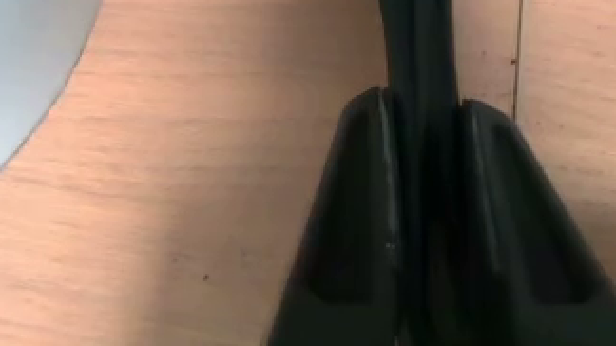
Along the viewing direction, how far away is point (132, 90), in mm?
172 millimetres
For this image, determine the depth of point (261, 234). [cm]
15.0 centimetres
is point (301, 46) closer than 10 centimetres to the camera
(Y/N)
N
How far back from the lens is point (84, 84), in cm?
17.4 centimetres
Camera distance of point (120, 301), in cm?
14.8 centimetres
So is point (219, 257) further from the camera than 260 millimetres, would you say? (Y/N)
N
